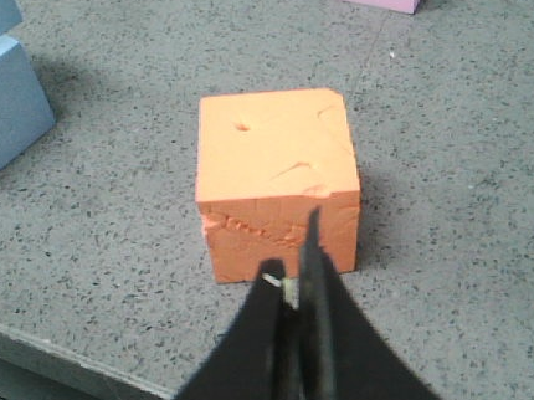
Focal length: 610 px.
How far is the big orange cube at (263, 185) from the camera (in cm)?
23.3
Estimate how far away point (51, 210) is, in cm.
30.4
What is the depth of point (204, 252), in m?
0.284
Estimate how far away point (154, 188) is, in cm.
31.2
